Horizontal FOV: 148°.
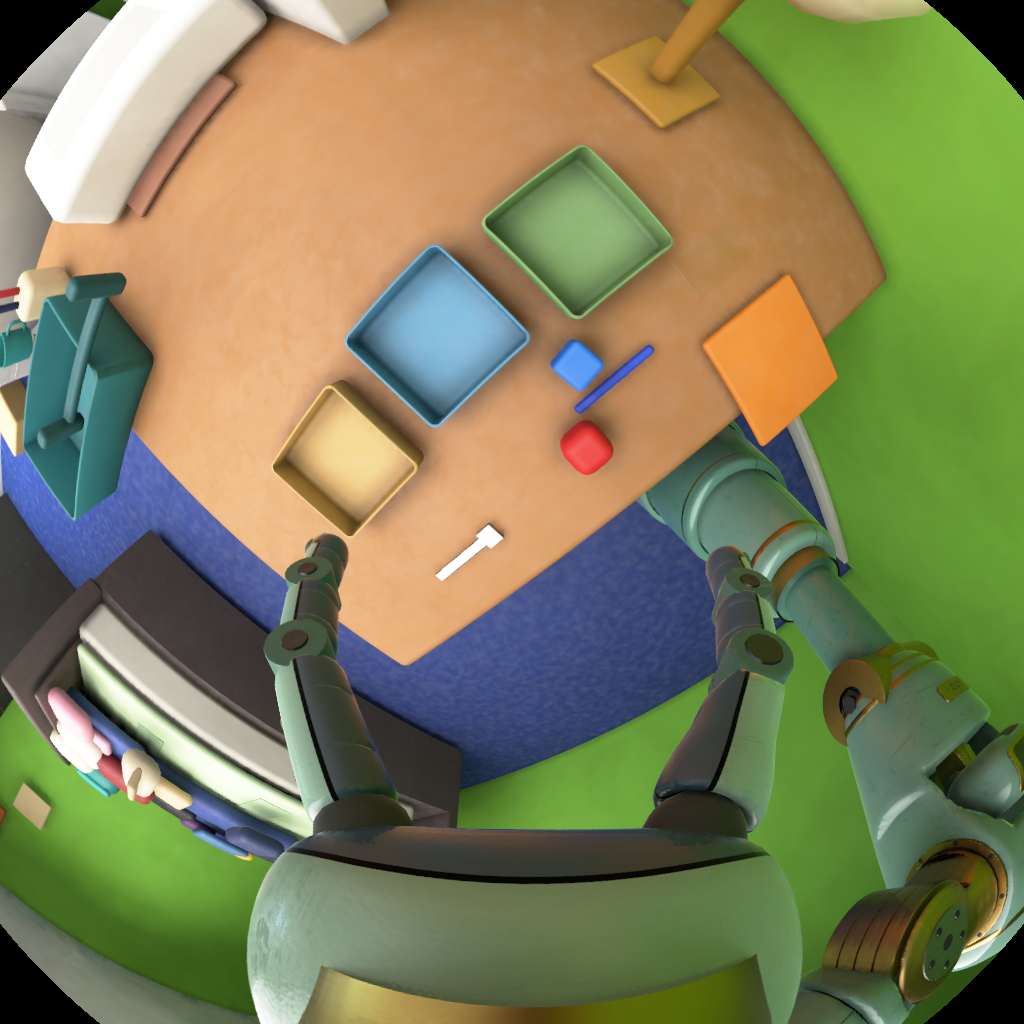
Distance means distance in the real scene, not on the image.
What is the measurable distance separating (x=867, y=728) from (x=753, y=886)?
17.23 inches

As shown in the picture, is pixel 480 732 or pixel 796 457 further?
pixel 480 732

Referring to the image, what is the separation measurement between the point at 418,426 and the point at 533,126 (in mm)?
455

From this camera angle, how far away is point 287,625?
0.192ft

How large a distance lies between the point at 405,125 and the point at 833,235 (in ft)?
2.160

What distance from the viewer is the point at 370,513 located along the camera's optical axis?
575mm

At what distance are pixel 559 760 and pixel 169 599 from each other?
246.7 centimetres

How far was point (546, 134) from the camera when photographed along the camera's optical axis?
344 mm

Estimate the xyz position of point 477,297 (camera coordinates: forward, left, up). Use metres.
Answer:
(0.452, 0.044, 0.272)

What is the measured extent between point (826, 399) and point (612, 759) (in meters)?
2.157

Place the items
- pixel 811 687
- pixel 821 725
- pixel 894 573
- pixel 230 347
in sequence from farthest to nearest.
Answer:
pixel 811 687 → pixel 821 725 → pixel 894 573 → pixel 230 347

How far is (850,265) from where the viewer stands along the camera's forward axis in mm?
389

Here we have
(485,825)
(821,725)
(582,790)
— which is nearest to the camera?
(821,725)

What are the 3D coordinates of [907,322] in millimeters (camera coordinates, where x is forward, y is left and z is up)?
(408, -735, 352)

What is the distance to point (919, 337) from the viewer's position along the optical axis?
0.399 m

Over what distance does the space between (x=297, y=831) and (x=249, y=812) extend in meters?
0.302

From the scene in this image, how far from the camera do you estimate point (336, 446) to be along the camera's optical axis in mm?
543

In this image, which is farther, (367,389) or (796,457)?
(796,457)

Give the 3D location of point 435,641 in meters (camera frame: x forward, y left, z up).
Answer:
(0.732, 0.149, -0.251)

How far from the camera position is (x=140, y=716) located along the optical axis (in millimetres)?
1021

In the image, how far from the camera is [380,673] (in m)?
1.893

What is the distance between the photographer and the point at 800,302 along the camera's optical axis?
421 millimetres
